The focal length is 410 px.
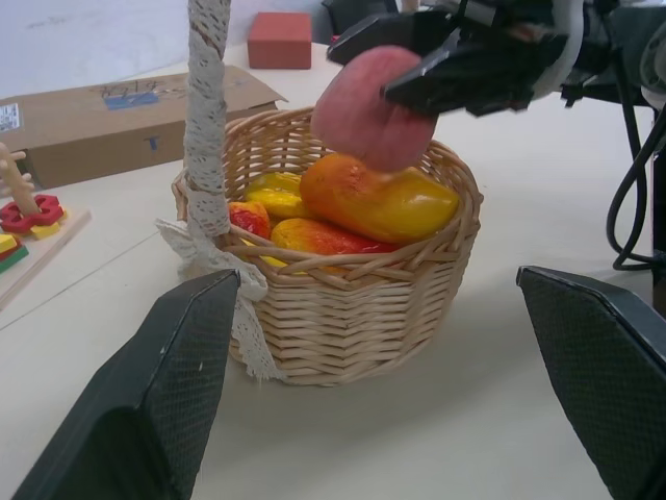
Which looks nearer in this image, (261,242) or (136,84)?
(261,242)

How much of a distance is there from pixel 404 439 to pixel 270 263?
13.2 centimetres

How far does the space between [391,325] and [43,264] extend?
0.301m

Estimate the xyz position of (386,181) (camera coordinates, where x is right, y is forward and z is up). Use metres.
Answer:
(0.034, 0.263, 0.045)

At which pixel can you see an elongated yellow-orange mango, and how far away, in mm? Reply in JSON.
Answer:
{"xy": [379, 198], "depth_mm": 260}

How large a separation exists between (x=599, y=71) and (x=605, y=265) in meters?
0.191

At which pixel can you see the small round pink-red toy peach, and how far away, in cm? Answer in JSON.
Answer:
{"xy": [370, 109], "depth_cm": 18.8}

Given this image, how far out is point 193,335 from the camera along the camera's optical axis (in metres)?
0.071

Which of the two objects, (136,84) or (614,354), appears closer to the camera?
(614,354)

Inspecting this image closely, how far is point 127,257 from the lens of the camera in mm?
352

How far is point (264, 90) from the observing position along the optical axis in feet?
1.894

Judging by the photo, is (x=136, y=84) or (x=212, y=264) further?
(x=136, y=84)

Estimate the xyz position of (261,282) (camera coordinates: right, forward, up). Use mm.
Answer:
(-32, 187, -14)

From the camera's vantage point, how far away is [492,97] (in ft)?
0.594

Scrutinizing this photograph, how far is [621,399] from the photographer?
0.215 ft

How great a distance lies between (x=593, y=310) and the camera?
0.073 metres

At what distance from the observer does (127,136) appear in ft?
1.503

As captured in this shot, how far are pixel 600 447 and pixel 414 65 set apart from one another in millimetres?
160

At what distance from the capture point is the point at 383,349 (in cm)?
22.5
